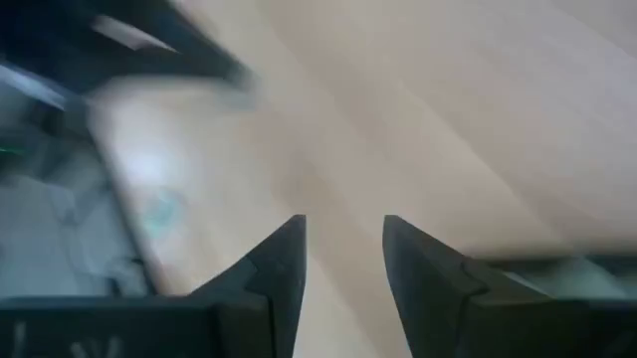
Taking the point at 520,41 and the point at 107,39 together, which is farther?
the point at 520,41

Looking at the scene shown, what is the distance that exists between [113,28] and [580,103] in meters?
0.257

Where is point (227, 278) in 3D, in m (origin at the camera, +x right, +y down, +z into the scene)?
(-0.018, 0.020, 0.064)

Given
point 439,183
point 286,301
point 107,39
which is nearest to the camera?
point 286,301

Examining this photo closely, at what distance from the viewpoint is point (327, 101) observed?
0.844 ft

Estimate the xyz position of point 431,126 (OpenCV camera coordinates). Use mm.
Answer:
(78, -35, 219)

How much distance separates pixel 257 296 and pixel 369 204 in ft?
0.608

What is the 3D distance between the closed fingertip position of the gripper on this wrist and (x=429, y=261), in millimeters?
38

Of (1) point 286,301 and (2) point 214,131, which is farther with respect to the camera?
(2) point 214,131

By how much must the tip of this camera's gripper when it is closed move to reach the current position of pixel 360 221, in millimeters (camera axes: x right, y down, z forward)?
(22, 13, 129)

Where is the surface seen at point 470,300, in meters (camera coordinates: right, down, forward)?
(0.028, 0.023, 0.059)

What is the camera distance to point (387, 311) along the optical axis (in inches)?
8.82

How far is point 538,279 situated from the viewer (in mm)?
185

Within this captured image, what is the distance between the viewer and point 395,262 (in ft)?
0.323

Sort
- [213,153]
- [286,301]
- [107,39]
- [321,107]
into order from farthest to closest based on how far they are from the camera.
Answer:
1. [213,153]
2. [321,107]
3. [107,39]
4. [286,301]

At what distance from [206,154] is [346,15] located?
179 millimetres

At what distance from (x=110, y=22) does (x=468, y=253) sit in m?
0.240

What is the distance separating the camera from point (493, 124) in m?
0.202

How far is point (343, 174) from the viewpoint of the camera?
0.246 metres

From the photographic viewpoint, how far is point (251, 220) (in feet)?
0.931

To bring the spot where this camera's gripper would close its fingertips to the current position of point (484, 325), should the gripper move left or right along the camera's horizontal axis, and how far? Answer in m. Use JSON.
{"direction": "right", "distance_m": 0.019}

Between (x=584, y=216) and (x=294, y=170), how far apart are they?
7.56 inches

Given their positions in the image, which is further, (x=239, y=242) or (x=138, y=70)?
(x=239, y=242)

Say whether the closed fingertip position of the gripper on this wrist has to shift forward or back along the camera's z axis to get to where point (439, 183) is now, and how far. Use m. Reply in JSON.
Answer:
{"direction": "forward", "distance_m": 0.105}

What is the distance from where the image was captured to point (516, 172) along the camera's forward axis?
0.195 meters

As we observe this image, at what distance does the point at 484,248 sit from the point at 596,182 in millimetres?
69

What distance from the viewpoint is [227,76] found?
0.187 metres
